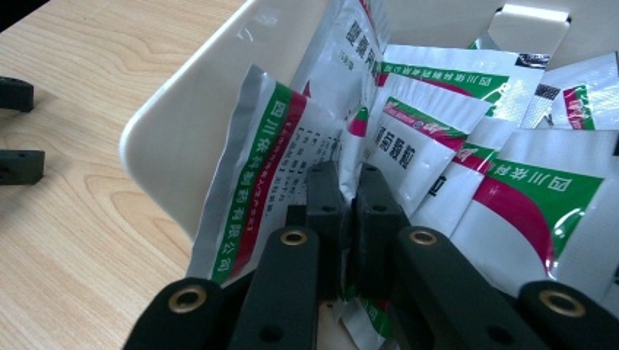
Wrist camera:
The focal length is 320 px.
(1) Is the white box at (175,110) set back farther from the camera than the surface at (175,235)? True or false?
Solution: False.
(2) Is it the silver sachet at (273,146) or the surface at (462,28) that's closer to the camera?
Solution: Going with the silver sachet at (273,146).
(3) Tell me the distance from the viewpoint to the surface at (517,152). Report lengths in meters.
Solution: 0.084 meters or so.
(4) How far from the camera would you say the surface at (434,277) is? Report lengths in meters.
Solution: 0.059 meters, roughly.
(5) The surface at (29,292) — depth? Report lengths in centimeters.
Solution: I'd estimate 17.0 centimeters.
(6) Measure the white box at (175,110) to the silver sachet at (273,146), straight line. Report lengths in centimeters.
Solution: It's about 2.8 centimeters.
